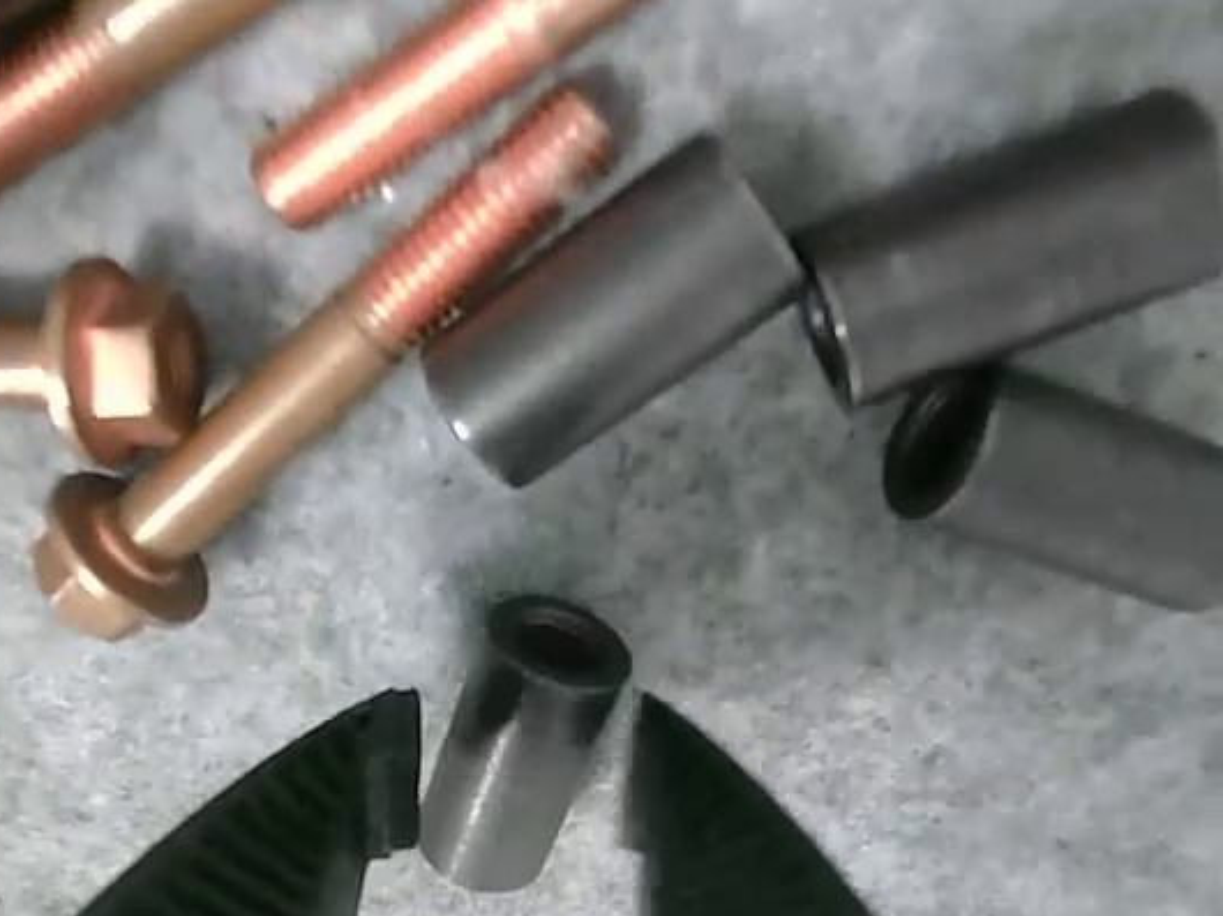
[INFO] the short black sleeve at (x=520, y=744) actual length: 36 mm.
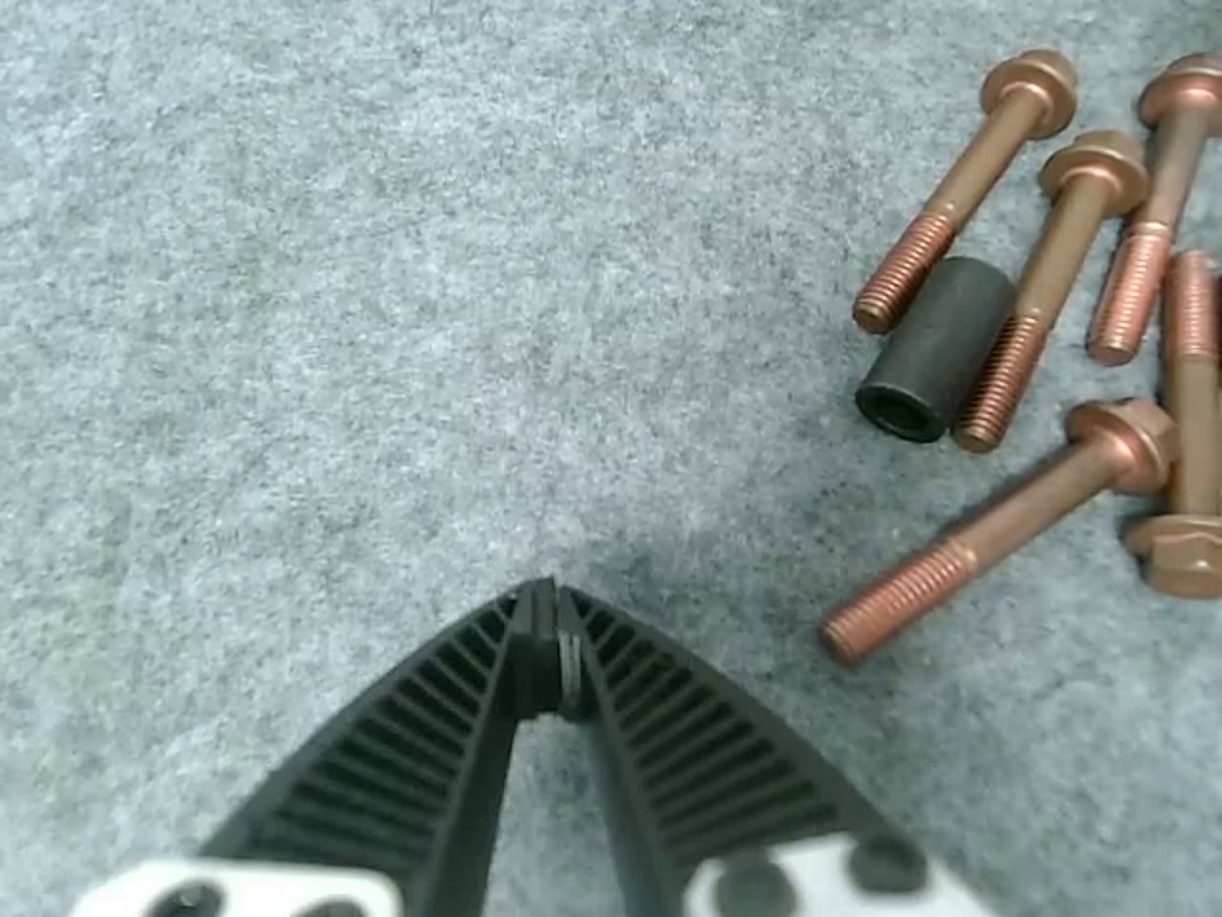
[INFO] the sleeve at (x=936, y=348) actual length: 37 mm.
